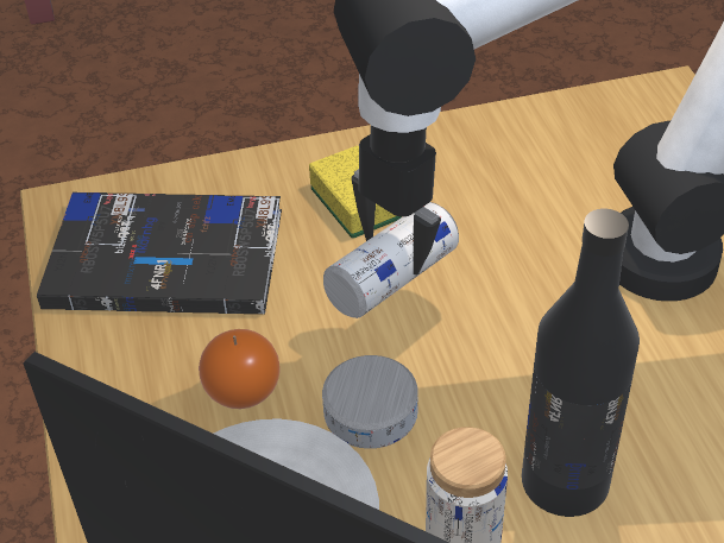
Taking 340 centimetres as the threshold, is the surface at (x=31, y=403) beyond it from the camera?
nope
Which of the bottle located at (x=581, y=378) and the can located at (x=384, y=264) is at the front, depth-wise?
the bottle
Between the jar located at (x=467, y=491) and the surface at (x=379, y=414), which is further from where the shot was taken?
the surface at (x=379, y=414)
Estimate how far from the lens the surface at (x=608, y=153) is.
132.1 centimetres
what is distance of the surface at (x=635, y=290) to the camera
115.9 centimetres
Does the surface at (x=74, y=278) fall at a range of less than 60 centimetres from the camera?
nope
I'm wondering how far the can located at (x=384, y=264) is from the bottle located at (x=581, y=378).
25.0 centimetres
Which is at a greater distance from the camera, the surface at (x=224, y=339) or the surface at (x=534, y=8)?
the surface at (x=224, y=339)
